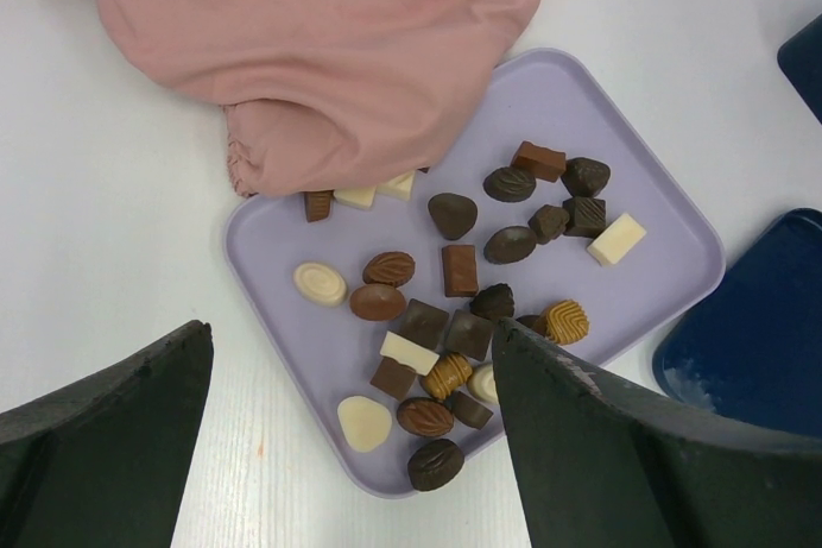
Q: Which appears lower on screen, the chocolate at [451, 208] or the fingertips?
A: the fingertips
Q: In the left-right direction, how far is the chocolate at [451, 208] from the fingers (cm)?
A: 6.7 cm right
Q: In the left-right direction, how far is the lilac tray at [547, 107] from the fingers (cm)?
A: 15.0 cm right
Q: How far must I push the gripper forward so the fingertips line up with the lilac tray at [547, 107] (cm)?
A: about 26.2 cm
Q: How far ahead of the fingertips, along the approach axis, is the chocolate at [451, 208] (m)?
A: about 0.169 m
